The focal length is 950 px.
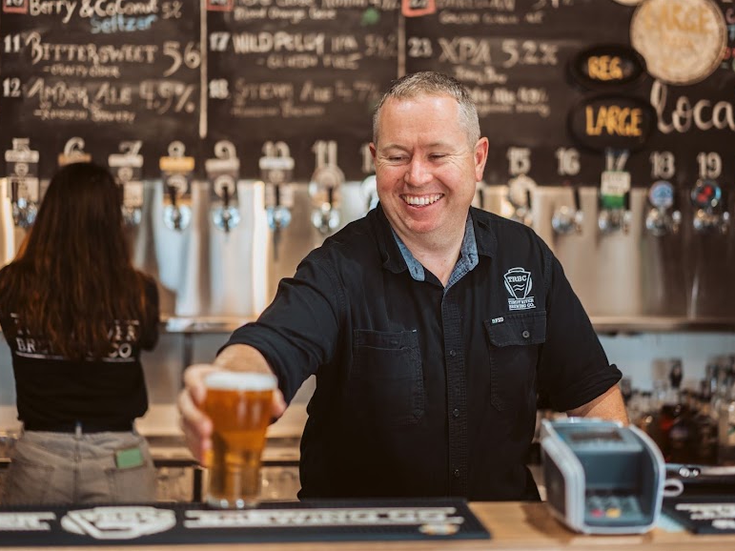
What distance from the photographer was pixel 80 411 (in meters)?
2.86

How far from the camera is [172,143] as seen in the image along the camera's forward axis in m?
3.52

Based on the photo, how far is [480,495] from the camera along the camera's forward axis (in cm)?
209

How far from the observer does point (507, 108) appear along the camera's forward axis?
359 cm

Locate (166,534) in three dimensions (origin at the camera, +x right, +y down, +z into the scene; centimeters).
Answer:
(-29, 38, 140)

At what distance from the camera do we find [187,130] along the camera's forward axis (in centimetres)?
353

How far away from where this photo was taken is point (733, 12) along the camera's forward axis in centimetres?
367

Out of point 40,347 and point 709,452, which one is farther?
point 709,452

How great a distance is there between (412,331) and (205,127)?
176 cm

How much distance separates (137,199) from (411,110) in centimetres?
178

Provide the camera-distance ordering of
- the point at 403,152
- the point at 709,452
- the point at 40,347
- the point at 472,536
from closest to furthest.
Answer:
the point at 472,536 → the point at 403,152 → the point at 40,347 → the point at 709,452

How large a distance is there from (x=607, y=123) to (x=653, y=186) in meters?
0.30

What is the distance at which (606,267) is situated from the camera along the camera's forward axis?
3.70m

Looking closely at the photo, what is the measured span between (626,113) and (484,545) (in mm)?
2562

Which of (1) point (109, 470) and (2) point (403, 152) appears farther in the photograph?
(1) point (109, 470)

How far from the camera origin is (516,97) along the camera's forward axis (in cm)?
360

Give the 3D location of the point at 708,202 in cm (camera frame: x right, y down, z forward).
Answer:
(130, -28, 363)

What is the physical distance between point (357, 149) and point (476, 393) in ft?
5.46

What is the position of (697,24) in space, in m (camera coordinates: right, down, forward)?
(1.27, -0.97, 3.66)

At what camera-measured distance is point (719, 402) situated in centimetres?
360

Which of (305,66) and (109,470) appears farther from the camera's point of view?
(305,66)

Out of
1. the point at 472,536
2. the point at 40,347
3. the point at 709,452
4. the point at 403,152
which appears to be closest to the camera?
the point at 472,536

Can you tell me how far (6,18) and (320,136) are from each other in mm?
1237
